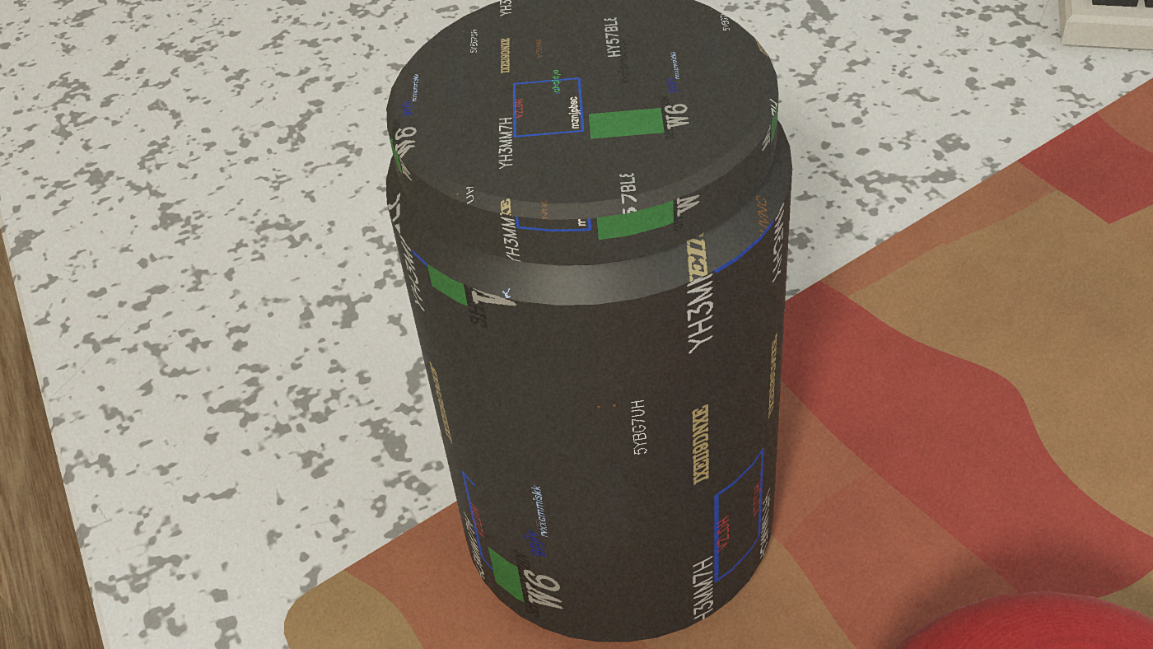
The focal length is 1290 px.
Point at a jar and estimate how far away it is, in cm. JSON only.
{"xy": [599, 300], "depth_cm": 23.8}
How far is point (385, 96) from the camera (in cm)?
51.0
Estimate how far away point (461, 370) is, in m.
0.267
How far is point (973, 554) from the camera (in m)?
0.340
